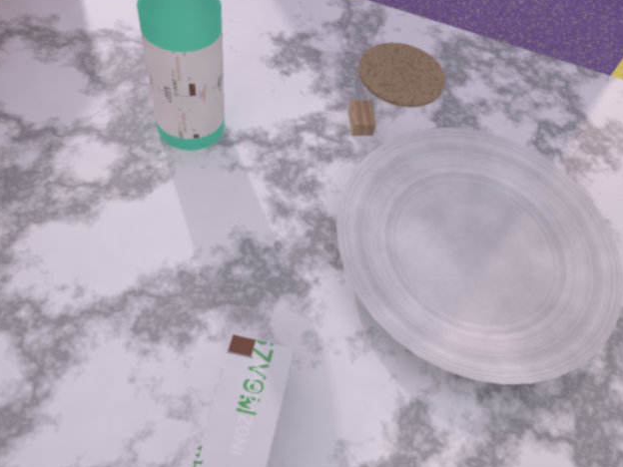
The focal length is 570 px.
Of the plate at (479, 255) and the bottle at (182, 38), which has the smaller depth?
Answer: the bottle
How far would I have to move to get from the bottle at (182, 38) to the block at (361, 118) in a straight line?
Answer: 0.179 m
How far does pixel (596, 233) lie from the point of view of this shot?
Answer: 0.458 m
